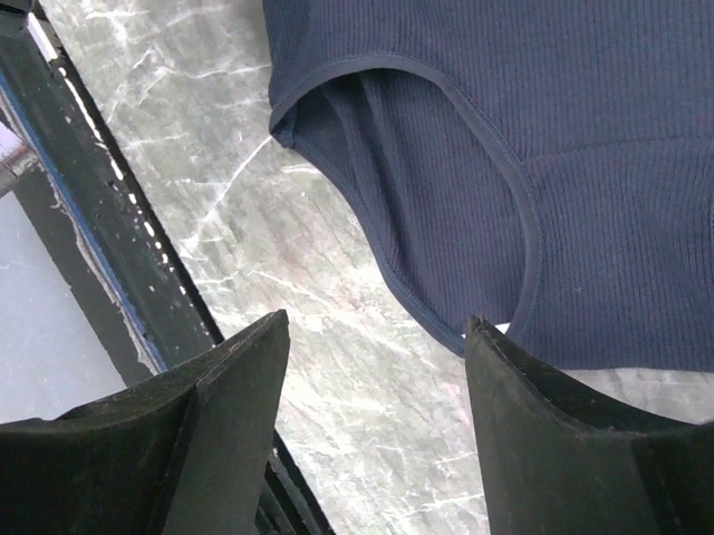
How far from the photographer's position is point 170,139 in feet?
0.907

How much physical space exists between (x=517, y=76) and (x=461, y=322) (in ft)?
0.336

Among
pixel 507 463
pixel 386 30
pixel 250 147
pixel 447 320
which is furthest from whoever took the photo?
pixel 250 147

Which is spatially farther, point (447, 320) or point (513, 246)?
point (447, 320)

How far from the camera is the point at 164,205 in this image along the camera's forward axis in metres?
0.296

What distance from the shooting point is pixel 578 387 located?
8.7cm

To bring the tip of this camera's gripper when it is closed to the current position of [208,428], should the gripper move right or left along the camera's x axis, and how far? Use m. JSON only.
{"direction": "left", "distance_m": 0.031}

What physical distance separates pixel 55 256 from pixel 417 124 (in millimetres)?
307

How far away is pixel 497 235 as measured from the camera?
18.9cm

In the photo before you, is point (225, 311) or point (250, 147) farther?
point (225, 311)

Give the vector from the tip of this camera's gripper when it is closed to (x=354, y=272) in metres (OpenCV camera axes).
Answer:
(-0.006, -0.016, 0.088)

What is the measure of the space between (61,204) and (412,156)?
0.871 ft

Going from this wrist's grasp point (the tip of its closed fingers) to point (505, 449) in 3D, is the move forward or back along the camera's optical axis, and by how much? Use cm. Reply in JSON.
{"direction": "back", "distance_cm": 6.0}

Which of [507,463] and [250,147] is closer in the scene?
[507,463]

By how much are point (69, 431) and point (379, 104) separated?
168 millimetres

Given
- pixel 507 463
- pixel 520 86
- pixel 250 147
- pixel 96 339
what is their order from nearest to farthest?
1. pixel 507 463
2. pixel 520 86
3. pixel 250 147
4. pixel 96 339

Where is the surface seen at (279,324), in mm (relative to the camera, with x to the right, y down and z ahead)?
(-22, 16, 140)

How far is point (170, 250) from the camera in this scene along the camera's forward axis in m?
0.308

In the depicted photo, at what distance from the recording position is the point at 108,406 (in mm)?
83

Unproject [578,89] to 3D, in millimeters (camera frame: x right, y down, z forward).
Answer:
(73, -59, 155)

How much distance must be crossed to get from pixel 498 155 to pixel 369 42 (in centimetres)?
6.8

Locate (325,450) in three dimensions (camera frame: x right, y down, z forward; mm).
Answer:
(-18, 109, 289)

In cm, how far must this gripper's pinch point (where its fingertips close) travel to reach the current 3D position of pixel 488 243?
7.0

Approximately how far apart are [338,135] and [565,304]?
11.9 cm

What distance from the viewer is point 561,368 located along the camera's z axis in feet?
0.631

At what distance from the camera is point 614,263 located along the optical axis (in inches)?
6.69

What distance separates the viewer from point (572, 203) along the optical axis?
0.556 ft
